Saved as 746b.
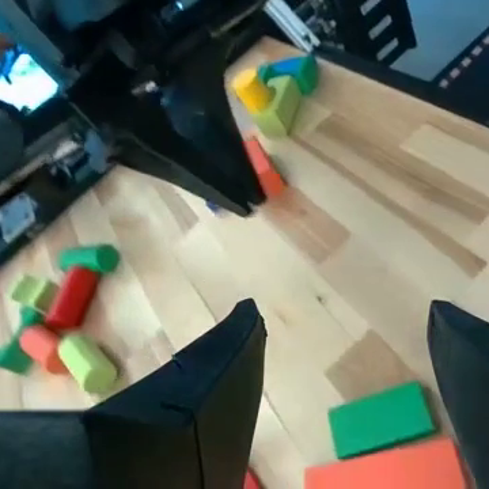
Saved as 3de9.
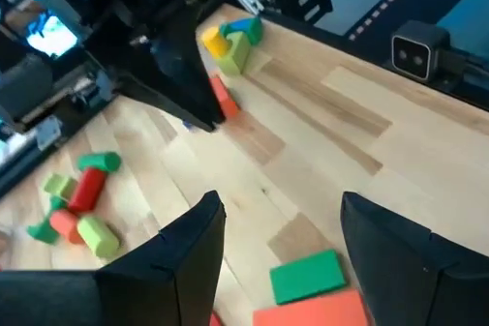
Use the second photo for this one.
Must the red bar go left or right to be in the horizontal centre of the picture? right
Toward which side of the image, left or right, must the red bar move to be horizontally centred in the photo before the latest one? right
